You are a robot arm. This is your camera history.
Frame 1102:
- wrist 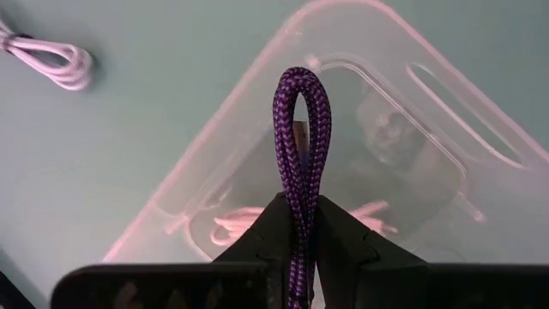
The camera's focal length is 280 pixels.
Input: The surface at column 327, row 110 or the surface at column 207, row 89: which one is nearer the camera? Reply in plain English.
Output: Should be the surface at column 327, row 110.
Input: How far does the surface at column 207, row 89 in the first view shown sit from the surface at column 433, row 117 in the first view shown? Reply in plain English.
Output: Approximately 0.145 m.
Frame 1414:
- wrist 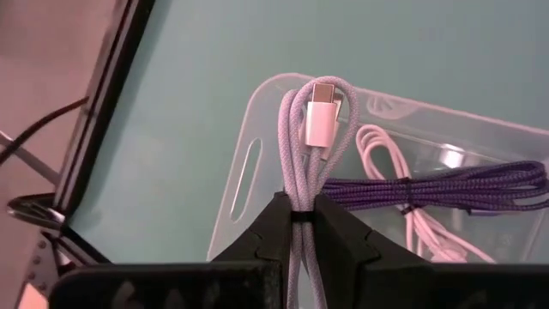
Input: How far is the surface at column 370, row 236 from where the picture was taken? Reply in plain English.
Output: 0.070 m or so.
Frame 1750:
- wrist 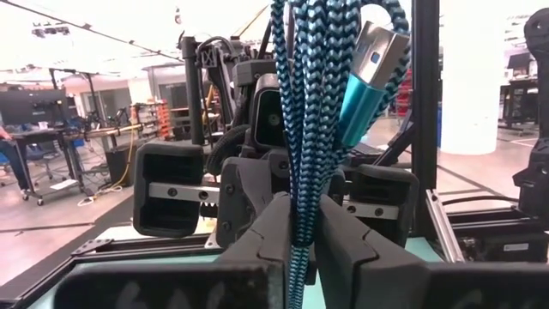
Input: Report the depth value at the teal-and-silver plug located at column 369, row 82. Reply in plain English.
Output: Its depth is about 0.078 m.
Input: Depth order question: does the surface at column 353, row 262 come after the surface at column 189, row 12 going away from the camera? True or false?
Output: False.
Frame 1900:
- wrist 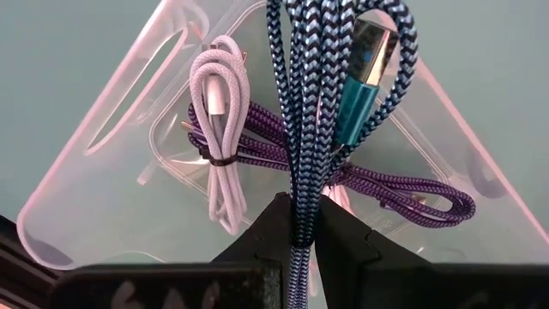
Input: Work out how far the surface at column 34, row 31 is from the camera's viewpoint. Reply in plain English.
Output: Approximately 0.140 m.
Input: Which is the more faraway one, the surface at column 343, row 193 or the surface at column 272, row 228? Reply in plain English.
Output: I think the surface at column 343, row 193.
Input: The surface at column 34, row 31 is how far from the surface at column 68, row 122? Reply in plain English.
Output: The distance is about 0.049 m.
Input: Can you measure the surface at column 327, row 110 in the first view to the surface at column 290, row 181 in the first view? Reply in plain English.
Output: My estimate is 0.028 m.
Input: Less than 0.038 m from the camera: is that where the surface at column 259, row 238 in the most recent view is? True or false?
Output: False.
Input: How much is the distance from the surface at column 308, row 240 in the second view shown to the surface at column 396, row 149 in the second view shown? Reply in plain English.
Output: 0.131 m
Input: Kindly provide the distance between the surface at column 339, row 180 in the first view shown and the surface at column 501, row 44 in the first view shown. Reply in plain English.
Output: I'd say 0.116 m.
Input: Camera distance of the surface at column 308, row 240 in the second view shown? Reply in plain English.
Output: Its depth is about 0.102 m.
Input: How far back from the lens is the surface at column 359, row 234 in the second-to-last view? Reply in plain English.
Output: 0.072 m.
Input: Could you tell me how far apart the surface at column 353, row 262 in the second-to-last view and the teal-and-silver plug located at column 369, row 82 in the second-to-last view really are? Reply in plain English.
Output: ~0.048 m
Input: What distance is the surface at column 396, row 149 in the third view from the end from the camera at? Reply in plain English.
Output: It's about 0.202 m away.
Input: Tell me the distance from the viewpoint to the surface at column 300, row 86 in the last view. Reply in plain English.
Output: It's 0.082 m away.
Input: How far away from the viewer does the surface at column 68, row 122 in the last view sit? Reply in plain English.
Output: 0.163 m.
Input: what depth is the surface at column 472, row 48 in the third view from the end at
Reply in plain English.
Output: Maybe 0.198 m.
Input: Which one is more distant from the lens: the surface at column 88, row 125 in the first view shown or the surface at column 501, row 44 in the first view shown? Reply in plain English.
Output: The surface at column 88, row 125 in the first view shown is further.
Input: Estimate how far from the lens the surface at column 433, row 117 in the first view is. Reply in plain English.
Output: About 0.163 m from the camera.
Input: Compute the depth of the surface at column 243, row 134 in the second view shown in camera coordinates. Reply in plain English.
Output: About 0.253 m from the camera.
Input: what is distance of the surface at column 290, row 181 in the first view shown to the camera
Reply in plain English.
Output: Roughly 0.097 m from the viewpoint.
